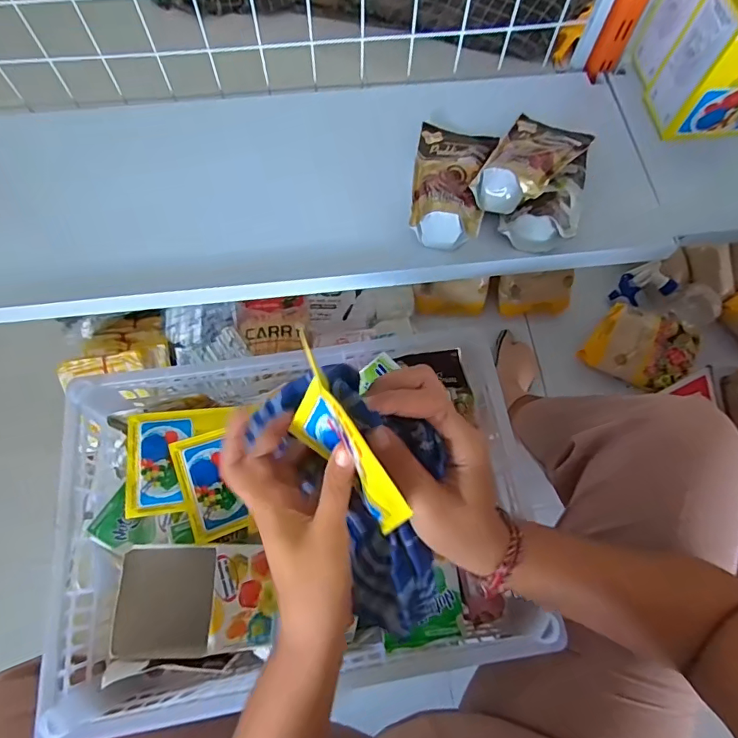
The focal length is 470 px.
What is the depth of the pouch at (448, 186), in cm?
52.1
